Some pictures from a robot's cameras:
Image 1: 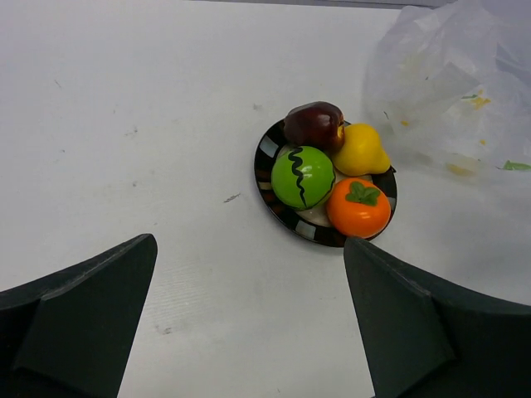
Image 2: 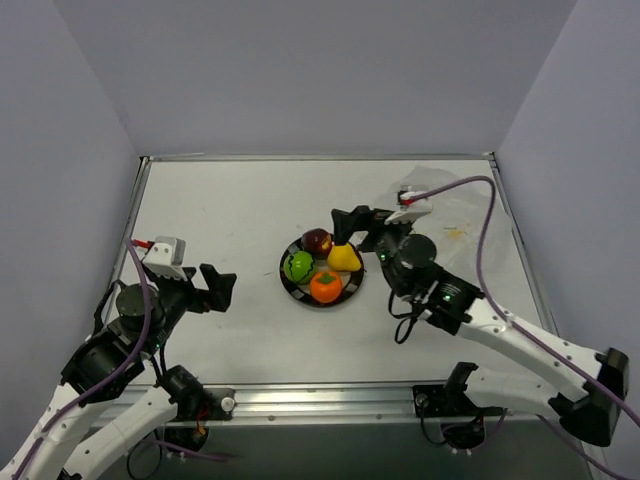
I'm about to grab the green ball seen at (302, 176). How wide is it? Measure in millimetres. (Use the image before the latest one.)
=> 77 millimeters
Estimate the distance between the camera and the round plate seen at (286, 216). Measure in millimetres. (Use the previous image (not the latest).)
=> 424 millimeters
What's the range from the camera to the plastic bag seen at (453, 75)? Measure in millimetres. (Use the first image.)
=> 537 millimeters
